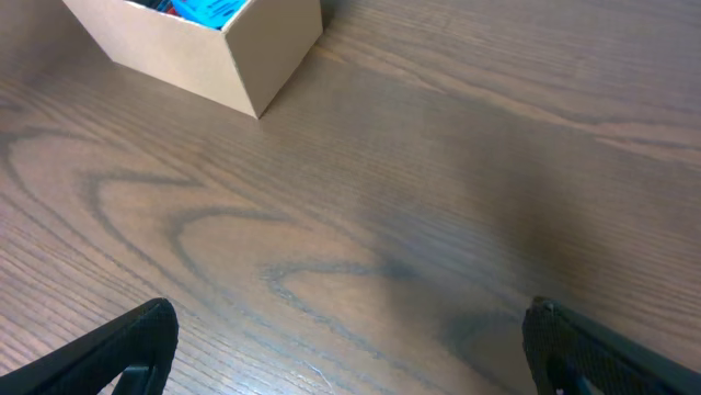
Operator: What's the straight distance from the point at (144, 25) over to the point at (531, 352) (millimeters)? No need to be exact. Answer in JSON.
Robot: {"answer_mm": 344}
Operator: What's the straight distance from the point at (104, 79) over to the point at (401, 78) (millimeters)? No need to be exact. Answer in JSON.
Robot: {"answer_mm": 310}
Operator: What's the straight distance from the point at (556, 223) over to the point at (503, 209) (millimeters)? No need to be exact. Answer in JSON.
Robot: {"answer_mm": 43}
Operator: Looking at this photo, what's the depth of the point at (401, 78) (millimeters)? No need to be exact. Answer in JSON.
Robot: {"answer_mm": 359}
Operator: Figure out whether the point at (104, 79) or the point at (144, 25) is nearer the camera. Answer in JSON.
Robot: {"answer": "point at (144, 25)"}
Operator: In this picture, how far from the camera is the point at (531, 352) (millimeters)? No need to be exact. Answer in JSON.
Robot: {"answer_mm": 92}
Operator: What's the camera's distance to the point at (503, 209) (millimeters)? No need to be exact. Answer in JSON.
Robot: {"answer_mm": 292}
